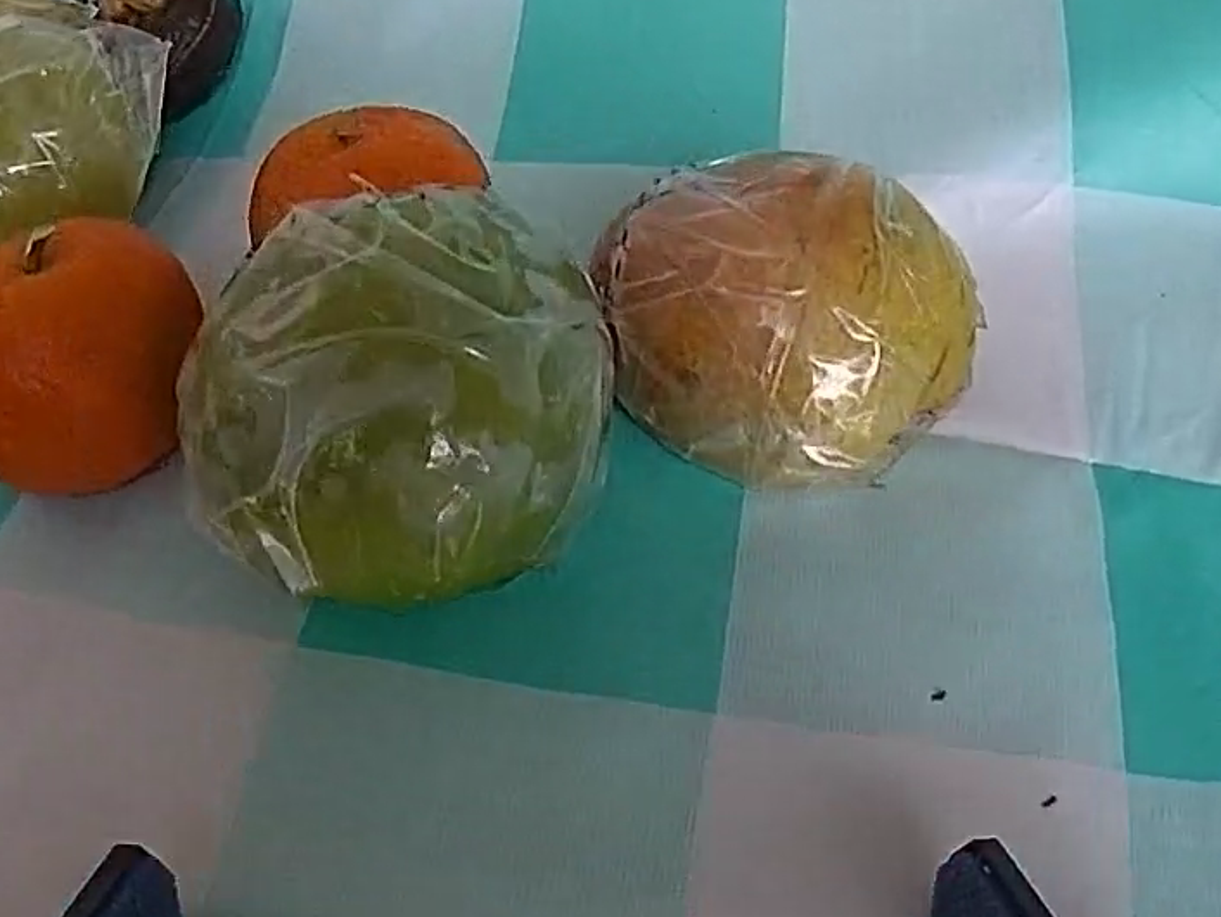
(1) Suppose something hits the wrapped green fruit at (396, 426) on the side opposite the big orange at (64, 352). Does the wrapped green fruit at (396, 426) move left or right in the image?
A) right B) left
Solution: B
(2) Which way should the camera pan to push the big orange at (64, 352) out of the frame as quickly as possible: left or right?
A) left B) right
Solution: B
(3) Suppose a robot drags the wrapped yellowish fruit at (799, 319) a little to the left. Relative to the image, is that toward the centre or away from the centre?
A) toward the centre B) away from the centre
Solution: A
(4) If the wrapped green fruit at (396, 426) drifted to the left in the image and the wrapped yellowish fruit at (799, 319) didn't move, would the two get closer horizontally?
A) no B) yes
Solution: A
